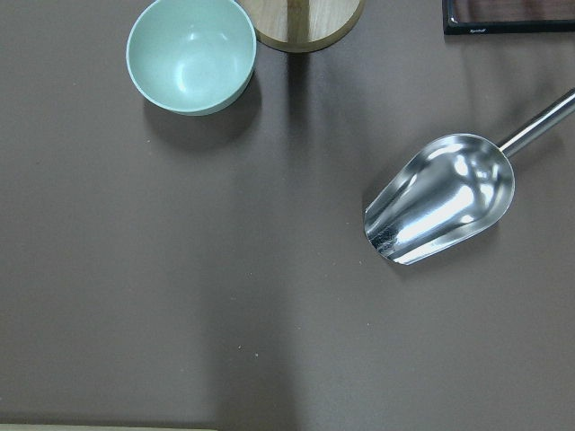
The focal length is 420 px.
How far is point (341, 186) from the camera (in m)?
0.444
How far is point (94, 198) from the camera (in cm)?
46.3
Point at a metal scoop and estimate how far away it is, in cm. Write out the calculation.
Pixel: (454, 189)
Edge pixels: (456, 134), (498, 218)
Span in pixels = sqrt((498 - 456)^2 + (218 - 134)^2) = 94 px
Actual span: about 9.0 cm
Depth = focal length * actual span / span in pixels = 420 * 9.0 / 94 = 40.2 cm
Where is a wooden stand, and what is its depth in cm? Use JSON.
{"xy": [290, 26], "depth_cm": 46.5}
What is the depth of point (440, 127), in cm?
44.6
